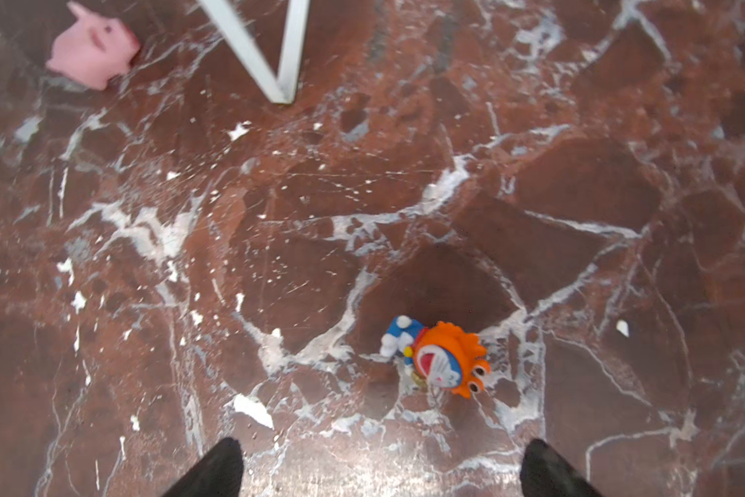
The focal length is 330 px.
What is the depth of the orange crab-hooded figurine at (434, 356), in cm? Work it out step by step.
True size ~ 2.9 cm
Edges: (426, 383), (446, 322)
Size in the image = sqrt((446 - 426)**2 + (383 - 322)**2) = 64 px
Distance from the camera = focal length * true size / size in the image = 330 * 2.9 / 64 = 15.0 cm
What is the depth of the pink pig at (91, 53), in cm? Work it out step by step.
True size ~ 4.2 cm
Edges: (80, 83), (106, 18)
Size in the image = sqrt((106 - 80)**2 + (83 - 18)**2) = 70 px
Distance from the camera = focal length * true size / size in the image = 330 * 4.2 / 70 = 19.8 cm
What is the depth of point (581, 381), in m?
0.169
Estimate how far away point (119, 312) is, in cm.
20.7
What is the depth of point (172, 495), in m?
0.072
